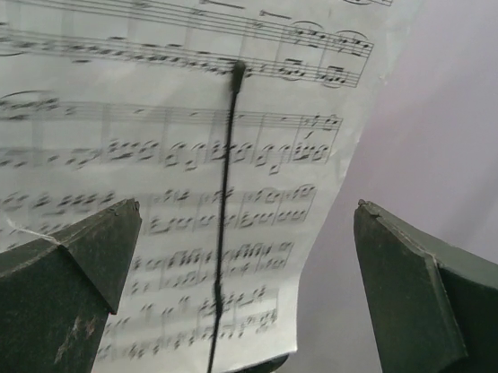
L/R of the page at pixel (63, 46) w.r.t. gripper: Left
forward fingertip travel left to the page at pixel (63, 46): 1.6 in
